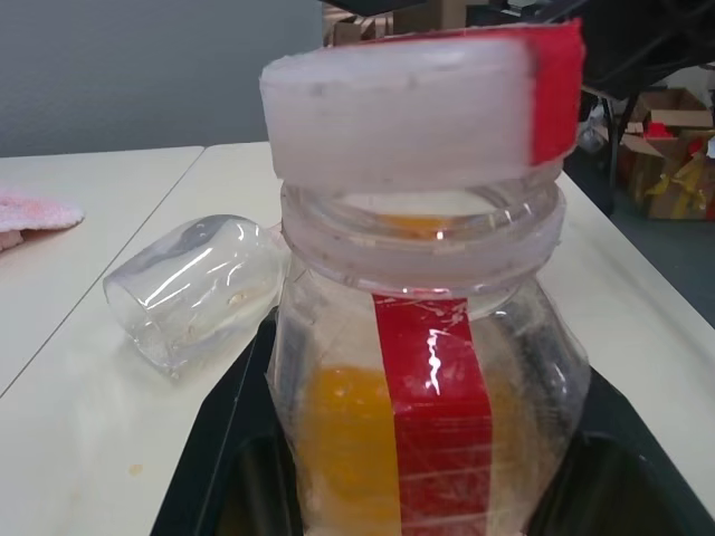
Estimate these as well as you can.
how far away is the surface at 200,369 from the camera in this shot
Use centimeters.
23.6
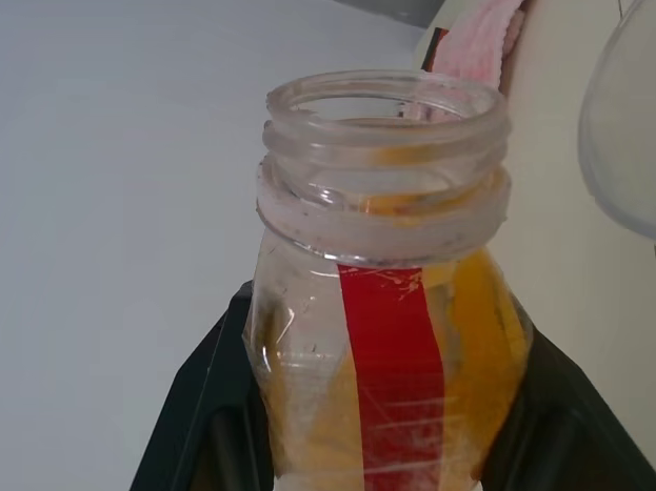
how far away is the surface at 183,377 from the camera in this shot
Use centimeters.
6.4
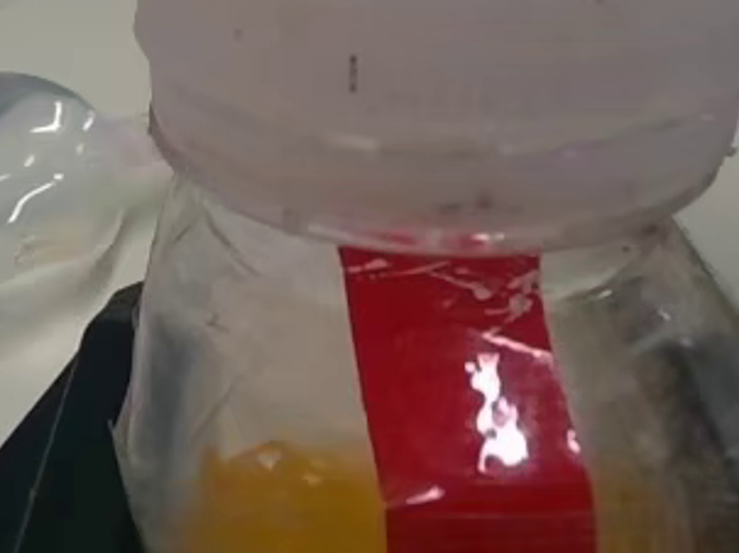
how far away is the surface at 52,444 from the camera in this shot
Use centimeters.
6.7
